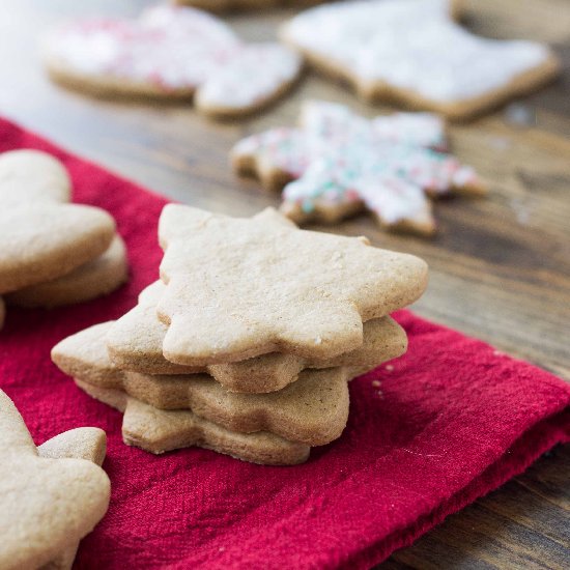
The snowflake cookie near column 358, row 166 length? Reply in plain English. -> Estimated 3.4 inches.
What does the stack of cookies near column 245, row 336 measure across? Reply in plain English. -> 3.6 inches
